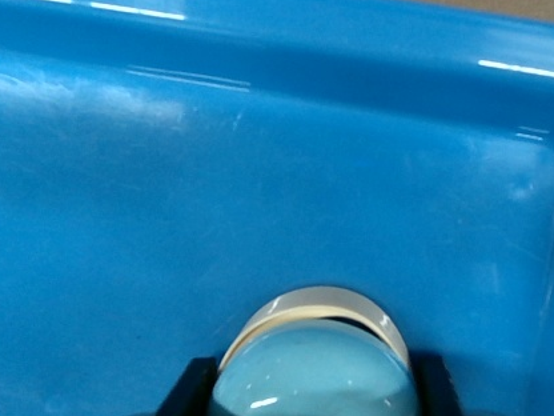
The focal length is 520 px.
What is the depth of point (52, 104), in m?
0.152
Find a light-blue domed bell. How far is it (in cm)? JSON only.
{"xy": [313, 407], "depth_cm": 12.1}
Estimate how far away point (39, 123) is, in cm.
15.3
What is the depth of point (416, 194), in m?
0.147
